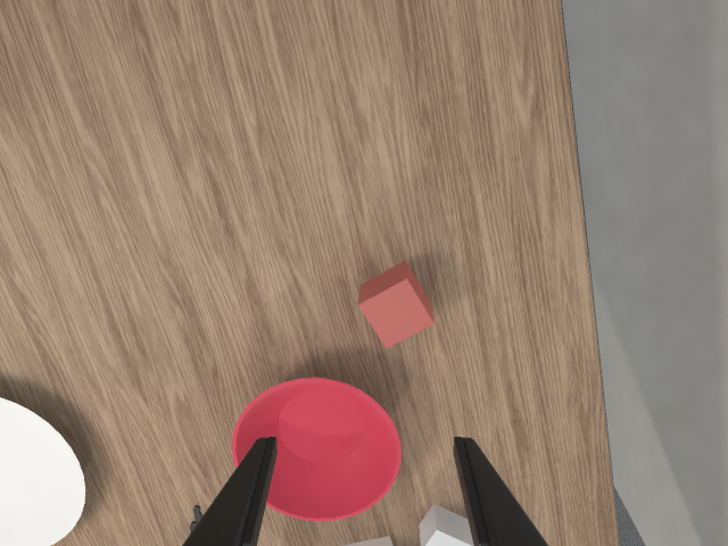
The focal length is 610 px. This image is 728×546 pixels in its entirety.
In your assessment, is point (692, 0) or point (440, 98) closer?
point (440, 98)

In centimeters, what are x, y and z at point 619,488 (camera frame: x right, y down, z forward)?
(67.0, 56.6, 159.2)

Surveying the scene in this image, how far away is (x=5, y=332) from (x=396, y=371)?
12.85 inches

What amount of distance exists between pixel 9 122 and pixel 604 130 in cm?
101.5

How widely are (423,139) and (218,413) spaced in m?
0.288

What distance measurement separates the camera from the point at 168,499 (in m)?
0.556

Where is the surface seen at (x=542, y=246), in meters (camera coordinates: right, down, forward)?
(0.136, -0.020, 0.463)

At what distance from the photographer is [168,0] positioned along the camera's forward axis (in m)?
0.413

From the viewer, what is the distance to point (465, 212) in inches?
17.95

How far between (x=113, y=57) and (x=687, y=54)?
69.6cm

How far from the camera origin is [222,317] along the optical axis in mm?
492

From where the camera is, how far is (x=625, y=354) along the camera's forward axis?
130.3 centimetres

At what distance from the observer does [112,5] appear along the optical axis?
0.415 metres

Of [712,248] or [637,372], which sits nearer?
[712,248]

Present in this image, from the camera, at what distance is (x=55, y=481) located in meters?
0.547

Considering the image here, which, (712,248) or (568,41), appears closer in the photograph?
(712,248)

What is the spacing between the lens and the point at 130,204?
0.463 meters
